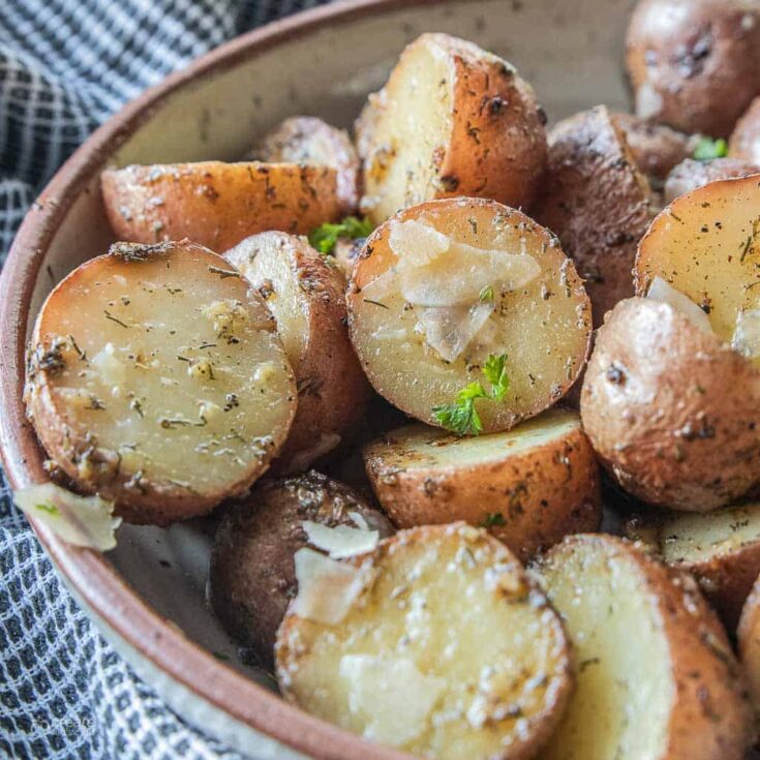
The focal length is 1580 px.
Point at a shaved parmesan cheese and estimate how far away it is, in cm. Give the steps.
Pixel: (390, 696)
Endpoints: (340, 659), (427, 725)
Apparent size = √((427 - 340)² + (725 - 659)²) = 109 px
Physical size ≈ 1.7 cm
Depth = focal length · physical size / apparent size = 1580 · 1.7 / 109 = 24.6 cm
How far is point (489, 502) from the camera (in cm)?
26.9
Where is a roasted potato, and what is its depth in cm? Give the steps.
Pixel: (159, 380)
Endpoints: (103, 255), (213, 506)
Apparent size = √((213 - 103)² + (506 - 255)²) = 274 px
Physical size ≈ 4.6 cm
Depth = focal length · physical size / apparent size = 1580 · 4.6 / 274 = 26.5 cm
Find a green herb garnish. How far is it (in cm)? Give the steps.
Pixel: (467, 397)
Endpoints: (447, 429), (506, 355)
Apparent size = √((506 - 447)² + (429 - 355)²) = 95 px
Physical size ≈ 1.7 cm
Depth = focal length · physical size / apparent size = 1580 · 1.7 / 95 = 28.3 cm
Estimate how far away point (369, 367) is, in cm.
28.3
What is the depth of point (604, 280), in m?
0.312
